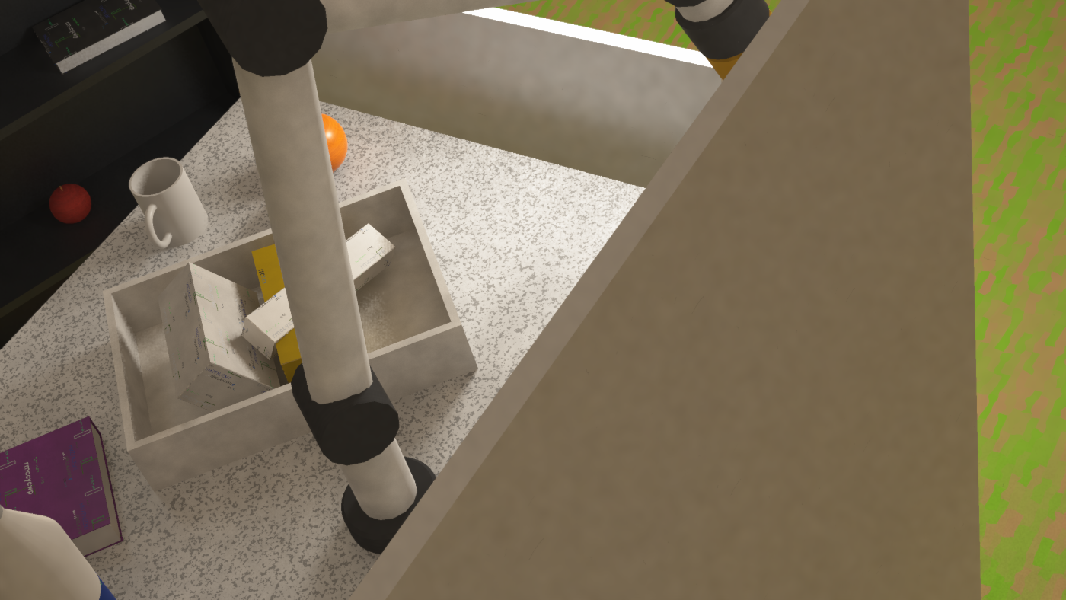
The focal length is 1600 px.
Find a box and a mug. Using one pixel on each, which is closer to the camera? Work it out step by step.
Box: pixel (212, 340), depth: about 173.7 cm
Mug: pixel (168, 203), depth: about 197.1 cm
Comparison: 173.7 < 197.1
Closer: box
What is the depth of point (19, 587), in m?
1.394
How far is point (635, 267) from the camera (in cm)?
103.5
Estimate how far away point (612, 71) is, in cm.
190.4
